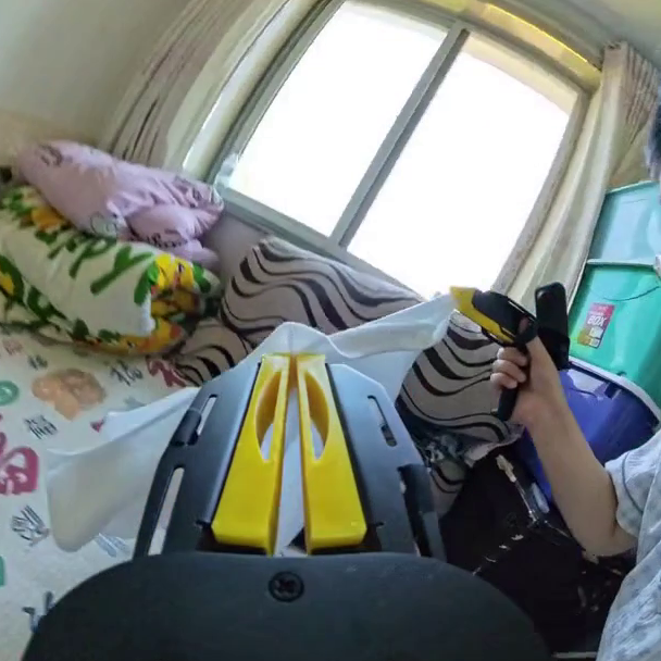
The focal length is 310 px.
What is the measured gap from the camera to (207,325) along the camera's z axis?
34.86 inches

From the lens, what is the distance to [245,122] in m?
1.20

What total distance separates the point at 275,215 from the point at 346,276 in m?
0.52

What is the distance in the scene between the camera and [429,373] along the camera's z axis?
786 mm

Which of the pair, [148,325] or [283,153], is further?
[283,153]

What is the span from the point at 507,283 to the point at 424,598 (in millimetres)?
1331

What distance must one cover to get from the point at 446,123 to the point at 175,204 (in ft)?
3.75

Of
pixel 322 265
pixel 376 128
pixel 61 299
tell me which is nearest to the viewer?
pixel 61 299

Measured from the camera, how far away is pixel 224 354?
33.12 inches

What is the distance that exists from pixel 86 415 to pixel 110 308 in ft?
0.88

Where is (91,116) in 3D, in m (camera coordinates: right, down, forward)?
(-1.124, -1.089, 0.987)

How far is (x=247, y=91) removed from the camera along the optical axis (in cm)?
114.2

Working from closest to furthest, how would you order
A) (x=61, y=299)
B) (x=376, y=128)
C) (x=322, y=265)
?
(x=61, y=299)
(x=322, y=265)
(x=376, y=128)

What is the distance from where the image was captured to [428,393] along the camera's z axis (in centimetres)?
78.6

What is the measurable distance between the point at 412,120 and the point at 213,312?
1.14m

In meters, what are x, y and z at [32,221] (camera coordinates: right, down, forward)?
(-0.850, -0.341, 0.581)

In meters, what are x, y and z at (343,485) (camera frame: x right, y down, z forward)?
(0.004, 0.038, 0.070)

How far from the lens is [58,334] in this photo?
2.017ft

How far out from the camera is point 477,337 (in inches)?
31.16

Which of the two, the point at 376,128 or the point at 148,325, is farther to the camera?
the point at 376,128

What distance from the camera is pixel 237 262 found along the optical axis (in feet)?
3.43

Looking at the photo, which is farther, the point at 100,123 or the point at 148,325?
the point at 100,123

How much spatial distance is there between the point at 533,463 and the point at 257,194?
4.611 feet
